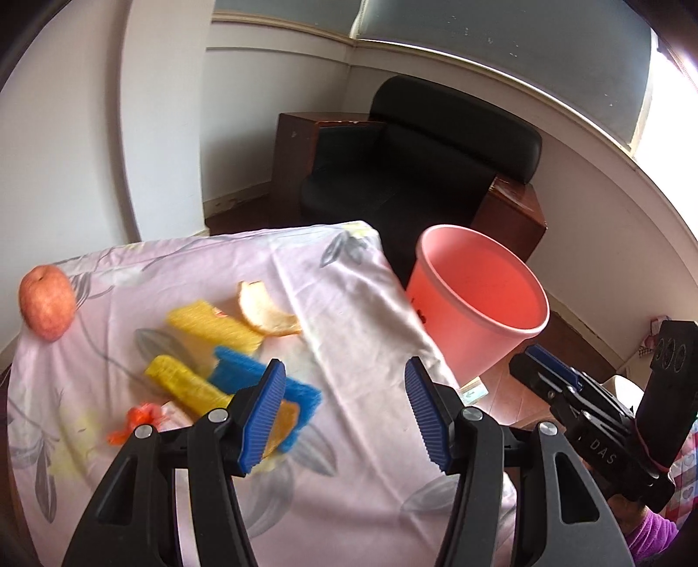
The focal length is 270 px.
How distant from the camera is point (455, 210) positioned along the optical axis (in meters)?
0.898

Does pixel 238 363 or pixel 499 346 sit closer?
pixel 238 363

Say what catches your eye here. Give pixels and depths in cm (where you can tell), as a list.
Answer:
- pink floral tablecloth (362, 313): 29.0 cm
- orange peel (266, 313): 25.8 cm
- black armchair (414, 162): 100.9 cm
- pink bin (476, 305)
- apple (46, 300)
- red scrap (139, 418): 12.8 cm

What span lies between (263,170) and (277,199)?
469mm

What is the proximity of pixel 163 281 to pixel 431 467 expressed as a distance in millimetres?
327

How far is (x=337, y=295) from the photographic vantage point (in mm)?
301

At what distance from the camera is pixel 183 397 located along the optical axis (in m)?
0.159

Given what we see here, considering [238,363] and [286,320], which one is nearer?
[238,363]

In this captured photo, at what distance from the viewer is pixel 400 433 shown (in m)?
0.205

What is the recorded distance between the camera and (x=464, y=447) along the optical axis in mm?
64

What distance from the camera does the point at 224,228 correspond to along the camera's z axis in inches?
43.66

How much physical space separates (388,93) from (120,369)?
1.367 meters

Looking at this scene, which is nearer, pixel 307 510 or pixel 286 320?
pixel 307 510

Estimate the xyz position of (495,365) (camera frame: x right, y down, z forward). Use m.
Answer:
(0.560, 0.260, 0.881)

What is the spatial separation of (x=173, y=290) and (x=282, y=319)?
13.0cm

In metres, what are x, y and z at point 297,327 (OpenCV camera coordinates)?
(-0.045, 0.029, 0.242)

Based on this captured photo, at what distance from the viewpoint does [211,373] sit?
0.208 metres

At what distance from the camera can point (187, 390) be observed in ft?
0.526
